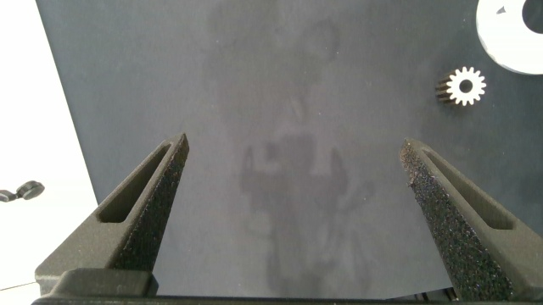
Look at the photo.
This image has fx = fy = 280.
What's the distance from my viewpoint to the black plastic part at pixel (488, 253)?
0.072 meters
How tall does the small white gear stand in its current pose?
0.022 meters
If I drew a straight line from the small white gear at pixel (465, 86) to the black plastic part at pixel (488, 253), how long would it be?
0.316 meters
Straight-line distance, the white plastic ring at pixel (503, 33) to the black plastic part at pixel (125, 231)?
0.423 meters
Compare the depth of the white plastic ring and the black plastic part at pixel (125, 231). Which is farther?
The white plastic ring
